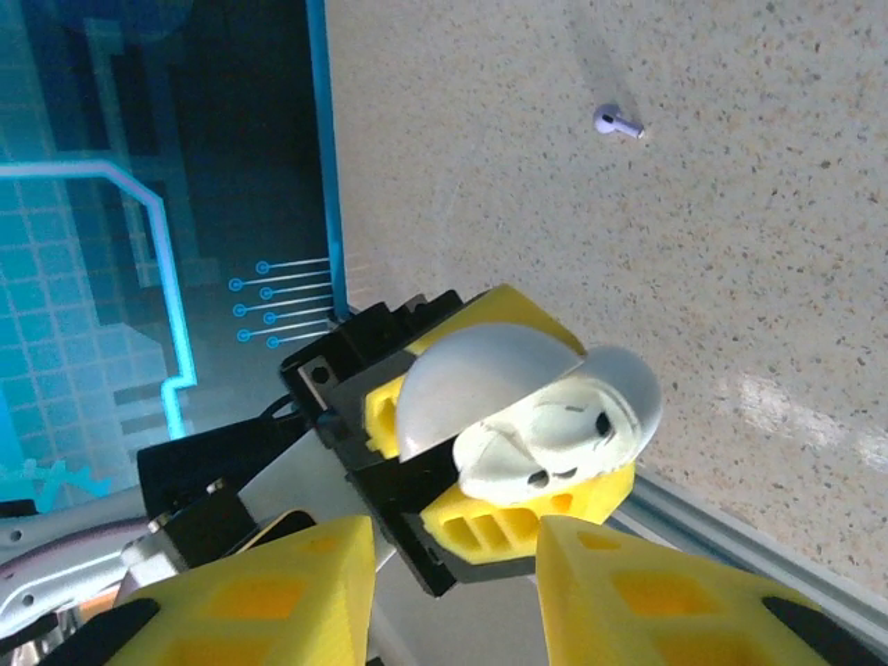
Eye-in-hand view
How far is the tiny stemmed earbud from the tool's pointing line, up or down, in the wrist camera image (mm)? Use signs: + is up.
47
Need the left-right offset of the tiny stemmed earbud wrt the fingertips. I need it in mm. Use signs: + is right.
90
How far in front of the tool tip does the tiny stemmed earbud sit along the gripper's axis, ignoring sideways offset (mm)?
264
